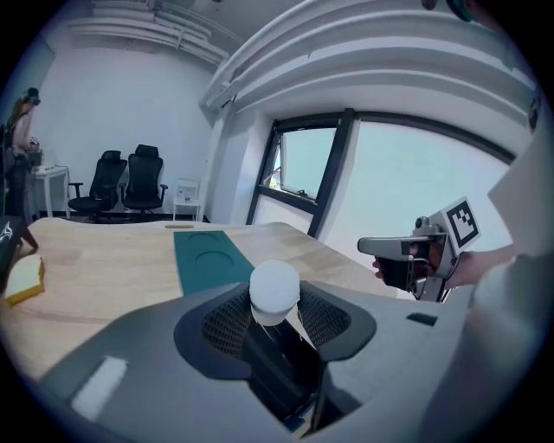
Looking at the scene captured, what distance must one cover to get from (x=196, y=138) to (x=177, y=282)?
2.386 m

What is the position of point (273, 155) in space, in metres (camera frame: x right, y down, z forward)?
(-0.040, -0.837, 1.586)

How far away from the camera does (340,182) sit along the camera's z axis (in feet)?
3.309

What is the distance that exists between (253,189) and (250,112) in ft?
3.296

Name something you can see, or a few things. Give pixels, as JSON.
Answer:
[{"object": "ball", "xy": [274, 290]}]

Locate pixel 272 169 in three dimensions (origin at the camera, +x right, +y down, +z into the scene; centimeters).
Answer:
(-6.4, -67.0, 165.2)

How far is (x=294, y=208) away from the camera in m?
1.312

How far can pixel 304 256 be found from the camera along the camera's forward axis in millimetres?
540

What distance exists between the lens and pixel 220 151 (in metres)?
1.942

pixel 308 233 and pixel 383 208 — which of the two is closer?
pixel 383 208

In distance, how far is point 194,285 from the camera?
0.595ft

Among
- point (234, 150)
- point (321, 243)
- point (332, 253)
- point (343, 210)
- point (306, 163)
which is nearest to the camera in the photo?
point (332, 253)

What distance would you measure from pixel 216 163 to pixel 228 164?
0.507 meters

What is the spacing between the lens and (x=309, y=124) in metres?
1.121

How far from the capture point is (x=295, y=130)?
1.260 m

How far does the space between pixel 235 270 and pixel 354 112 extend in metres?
1.369

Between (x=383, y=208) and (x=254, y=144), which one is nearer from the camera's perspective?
(x=383, y=208)

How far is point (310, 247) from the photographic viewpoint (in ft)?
2.160
